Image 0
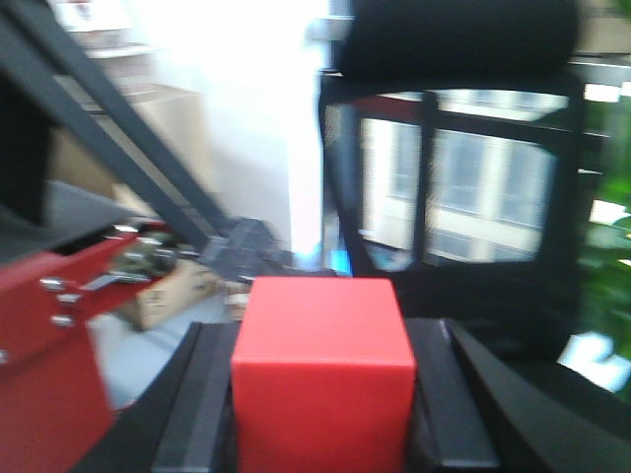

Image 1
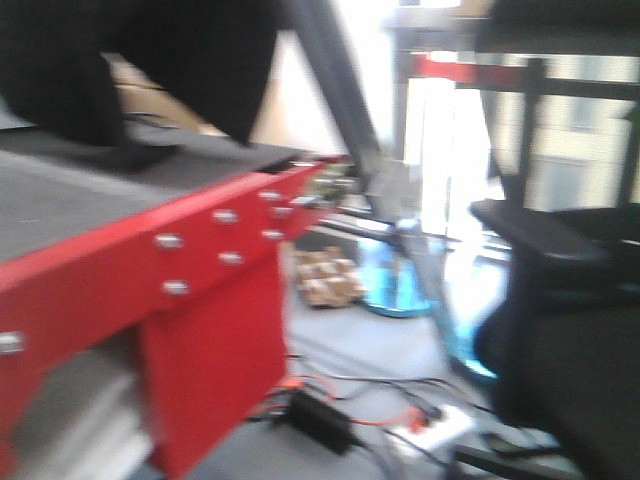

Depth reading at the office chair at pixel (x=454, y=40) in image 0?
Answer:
Approximately 0.768 metres
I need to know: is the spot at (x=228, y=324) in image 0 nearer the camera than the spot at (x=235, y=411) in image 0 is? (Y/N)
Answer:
N
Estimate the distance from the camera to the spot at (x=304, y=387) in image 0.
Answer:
Approximately 0.083 metres
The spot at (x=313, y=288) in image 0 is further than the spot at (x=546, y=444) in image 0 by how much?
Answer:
Approximately 0.033 metres
